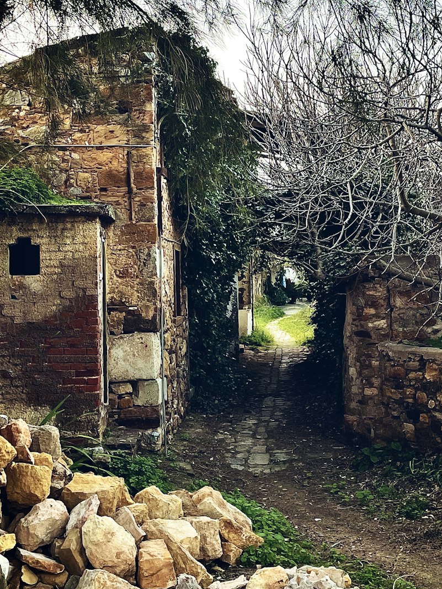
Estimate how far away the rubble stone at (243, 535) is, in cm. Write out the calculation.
Edge pixels: (218, 521), (261, 544)
True size ~ 33.9 cm
Apparent size = sqrt((261 - 218)**2 + (544 - 521)**2) = 49 px
Focal length ~ 610 px
Distance = focal length * true size / apparent size = 610 * 33.9 / 49 = 422.0 cm
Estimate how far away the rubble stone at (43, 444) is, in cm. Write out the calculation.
Edge pixels: (54, 426), (54, 460)
True size ~ 24.8 cm
Apparent size = 460 - 426 = 34 px
Distance = focal length * true size / apparent size = 610 * 24.8 / 34 = 444.9 cm
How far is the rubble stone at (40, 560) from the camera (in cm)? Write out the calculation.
Edge pixels: (15, 552), (64, 570)
True size ~ 27.6 cm
Apparent size = sqrt((64 - 15)**2 + (570 - 552)**2) = 52 px
Distance = focal length * true size / apparent size = 610 * 27.6 / 52 = 323.8 cm
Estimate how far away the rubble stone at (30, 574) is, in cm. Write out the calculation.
Edge pixels: (24, 564), (24, 586)
True size ~ 11.1 cm
Apparent size = 586 - 564 = 22 px
Distance = focal length * true size / apparent size = 610 * 11.1 / 22 = 307.8 cm
